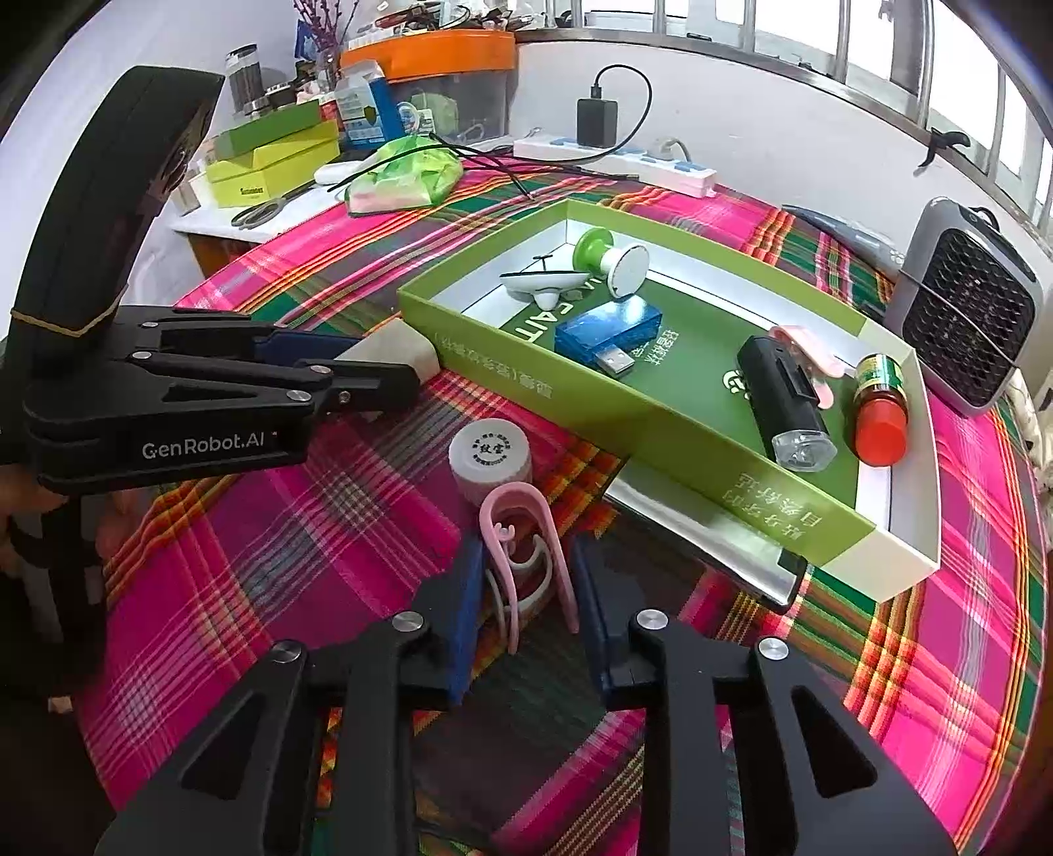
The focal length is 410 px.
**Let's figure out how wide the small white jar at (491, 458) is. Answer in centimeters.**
2.7 centimeters

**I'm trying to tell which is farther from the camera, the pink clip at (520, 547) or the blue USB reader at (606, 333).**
the blue USB reader

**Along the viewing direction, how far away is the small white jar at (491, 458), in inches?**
5.0 inches

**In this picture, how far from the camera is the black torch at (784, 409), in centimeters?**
13.6 centimeters

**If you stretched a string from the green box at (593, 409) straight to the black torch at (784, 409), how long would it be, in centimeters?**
8.0 centimeters

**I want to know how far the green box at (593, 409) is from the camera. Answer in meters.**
0.136 meters

